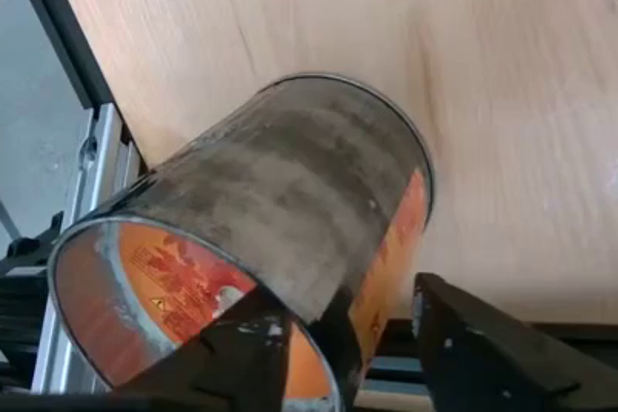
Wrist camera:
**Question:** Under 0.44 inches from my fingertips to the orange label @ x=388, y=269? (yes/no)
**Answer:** No

